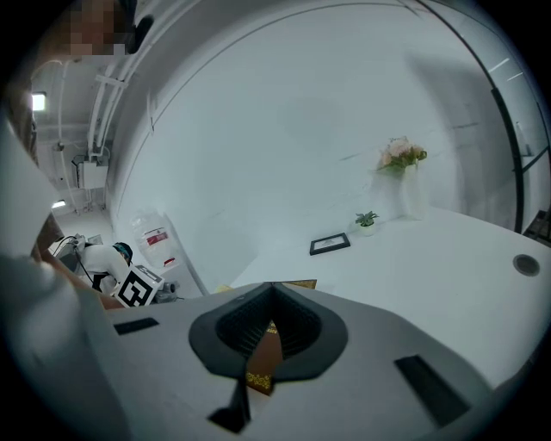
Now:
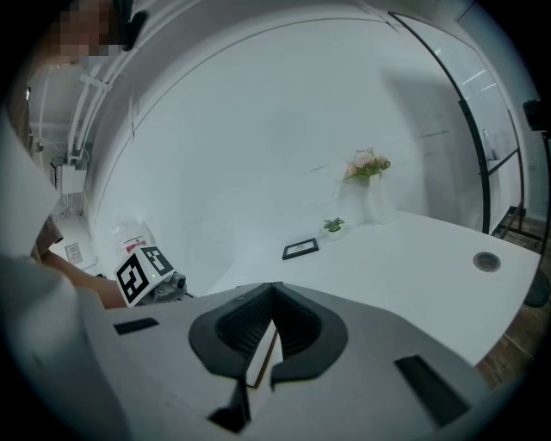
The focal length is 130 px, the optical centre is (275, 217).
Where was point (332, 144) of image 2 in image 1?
[364, 131]
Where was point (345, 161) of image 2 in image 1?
[378, 150]
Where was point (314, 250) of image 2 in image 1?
[345, 246]
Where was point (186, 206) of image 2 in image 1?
[208, 197]
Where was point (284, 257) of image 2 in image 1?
[311, 253]
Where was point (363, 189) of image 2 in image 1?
[397, 181]
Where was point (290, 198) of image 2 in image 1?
[319, 189]
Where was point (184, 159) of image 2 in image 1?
[206, 150]
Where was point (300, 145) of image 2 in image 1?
[329, 133]
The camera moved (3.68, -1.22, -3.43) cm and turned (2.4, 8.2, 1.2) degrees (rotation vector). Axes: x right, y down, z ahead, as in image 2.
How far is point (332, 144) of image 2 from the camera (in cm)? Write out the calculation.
Match in image 1: (364, 131)
Lens distortion: too large to triangulate
Depth by eye ≈ 51.7 cm
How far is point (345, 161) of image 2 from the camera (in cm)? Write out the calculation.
Match in image 1: (378, 150)
Lens distortion: too large to triangulate
Depth by eye ≈ 52.2 cm
